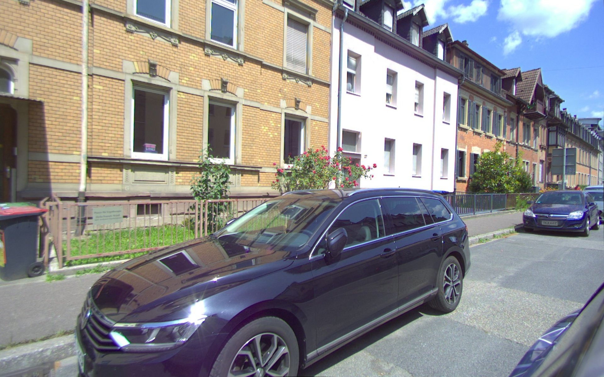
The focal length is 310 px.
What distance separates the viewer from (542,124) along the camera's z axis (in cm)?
2996

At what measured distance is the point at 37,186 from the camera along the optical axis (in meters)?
6.65

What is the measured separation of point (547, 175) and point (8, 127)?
4063 cm

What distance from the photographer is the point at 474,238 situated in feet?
28.0

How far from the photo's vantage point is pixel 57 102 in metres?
6.84

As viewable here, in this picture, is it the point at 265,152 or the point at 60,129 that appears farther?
the point at 265,152

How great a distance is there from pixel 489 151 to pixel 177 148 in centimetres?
1876

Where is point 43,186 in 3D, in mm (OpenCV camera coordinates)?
(-5478, 33, 6725)

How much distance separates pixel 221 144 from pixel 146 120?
360cm

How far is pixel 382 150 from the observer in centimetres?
1425

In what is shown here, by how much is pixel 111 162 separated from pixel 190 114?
2319mm

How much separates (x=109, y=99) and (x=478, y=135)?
21.6 m

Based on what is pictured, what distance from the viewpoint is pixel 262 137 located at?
10213 millimetres

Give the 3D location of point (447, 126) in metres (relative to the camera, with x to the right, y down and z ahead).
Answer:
(8.57, -3.25, 17.93)

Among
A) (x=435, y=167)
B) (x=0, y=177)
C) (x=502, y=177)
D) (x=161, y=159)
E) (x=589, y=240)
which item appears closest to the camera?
(x=0, y=177)

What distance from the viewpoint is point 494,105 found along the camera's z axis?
2272 cm

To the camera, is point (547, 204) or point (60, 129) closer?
point (60, 129)

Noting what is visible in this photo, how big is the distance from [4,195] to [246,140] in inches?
226

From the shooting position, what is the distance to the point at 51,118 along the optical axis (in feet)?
22.2

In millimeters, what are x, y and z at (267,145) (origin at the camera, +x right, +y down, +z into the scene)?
(-1005, -1268, 10360)

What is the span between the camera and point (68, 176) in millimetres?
7019

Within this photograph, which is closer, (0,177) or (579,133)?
(0,177)

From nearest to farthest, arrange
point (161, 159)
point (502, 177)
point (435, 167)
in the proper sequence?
point (161, 159) → point (435, 167) → point (502, 177)
